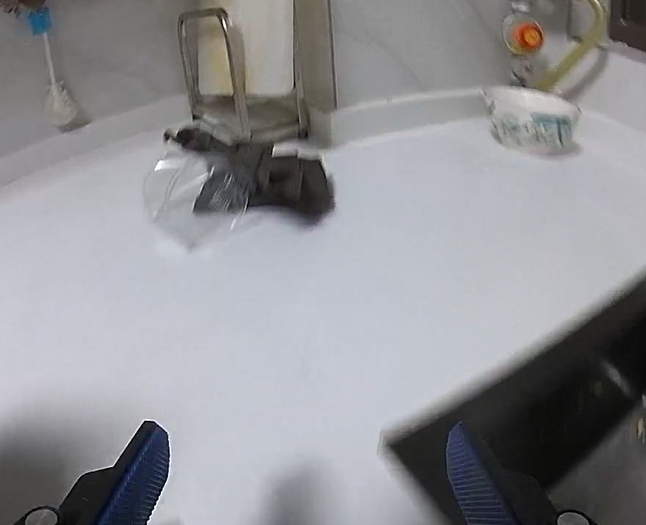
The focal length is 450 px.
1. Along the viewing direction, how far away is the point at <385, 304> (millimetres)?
269 millimetres
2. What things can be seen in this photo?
There is a white countertop with a patterned bowl, a metal rack, a dark bundle with clear plastic, a hanging brush, part of a dark sink and two gripper fingers.
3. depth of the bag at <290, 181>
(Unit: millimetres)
311 millimetres
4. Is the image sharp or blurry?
Somewhat blurry.
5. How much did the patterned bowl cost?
Can't tell from the photo.
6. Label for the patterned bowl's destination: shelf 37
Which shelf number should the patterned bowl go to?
The patterned bowl should go to shelf 37.
